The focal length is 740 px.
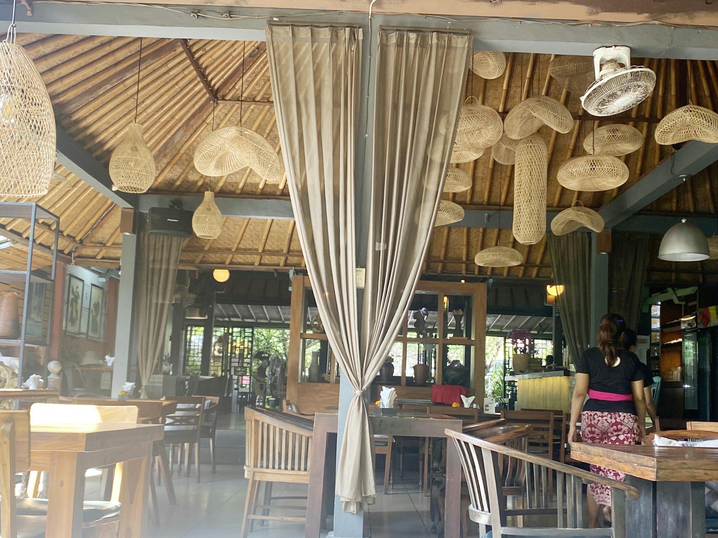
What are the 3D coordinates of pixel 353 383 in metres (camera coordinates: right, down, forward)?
(-0.04, 0.76, 4.85)

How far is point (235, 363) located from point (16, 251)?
7.27 metres

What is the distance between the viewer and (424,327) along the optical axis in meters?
10.5

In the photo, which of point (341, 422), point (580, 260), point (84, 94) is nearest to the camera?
point (341, 422)

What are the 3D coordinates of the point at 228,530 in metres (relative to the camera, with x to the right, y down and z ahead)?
(-0.95, 1.90, 5.28)

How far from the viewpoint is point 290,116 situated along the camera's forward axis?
5.11m

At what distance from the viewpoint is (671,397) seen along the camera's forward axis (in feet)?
42.6

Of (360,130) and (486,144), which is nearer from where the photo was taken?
(360,130)

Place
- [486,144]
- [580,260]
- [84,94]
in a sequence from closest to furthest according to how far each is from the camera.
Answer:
[486,144], [84,94], [580,260]

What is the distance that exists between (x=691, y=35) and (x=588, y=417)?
2.80 meters

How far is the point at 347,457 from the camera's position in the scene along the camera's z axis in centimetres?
473

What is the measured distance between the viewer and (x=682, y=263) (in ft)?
39.9

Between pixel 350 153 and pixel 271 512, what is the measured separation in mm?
3101

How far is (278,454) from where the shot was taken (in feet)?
16.5

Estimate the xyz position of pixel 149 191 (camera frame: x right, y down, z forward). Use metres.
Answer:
(-2.81, -1.03, 10.11)

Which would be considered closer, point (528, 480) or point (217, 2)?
point (217, 2)

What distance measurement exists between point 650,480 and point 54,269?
4.27 meters

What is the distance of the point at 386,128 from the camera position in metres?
5.15

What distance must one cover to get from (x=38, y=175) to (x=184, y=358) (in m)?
12.5

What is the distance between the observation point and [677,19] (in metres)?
5.14

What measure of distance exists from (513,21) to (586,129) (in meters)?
3.61

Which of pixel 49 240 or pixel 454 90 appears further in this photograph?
pixel 49 240

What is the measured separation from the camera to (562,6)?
5156 millimetres
